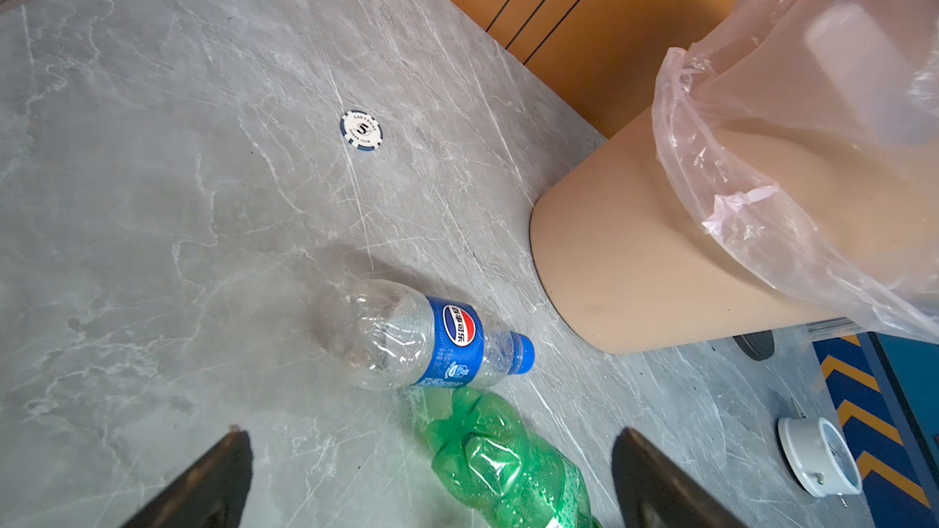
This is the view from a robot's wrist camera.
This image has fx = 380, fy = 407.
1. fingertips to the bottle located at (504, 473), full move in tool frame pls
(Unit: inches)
right by 1.6 inches, down by 4.6 inches and forward by 2.8 inches
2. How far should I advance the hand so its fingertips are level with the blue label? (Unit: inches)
approximately 5.0 inches
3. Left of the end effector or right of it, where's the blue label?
right
